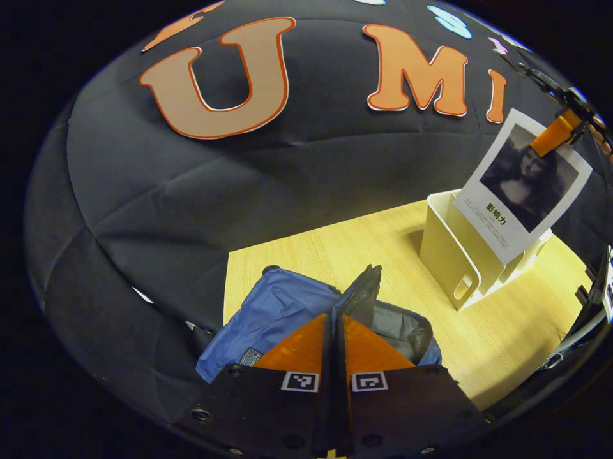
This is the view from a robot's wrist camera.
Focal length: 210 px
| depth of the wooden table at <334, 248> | 24.4 inches |
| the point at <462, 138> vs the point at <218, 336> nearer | the point at <218, 336> |
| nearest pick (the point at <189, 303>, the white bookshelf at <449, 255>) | the white bookshelf at <449, 255> |
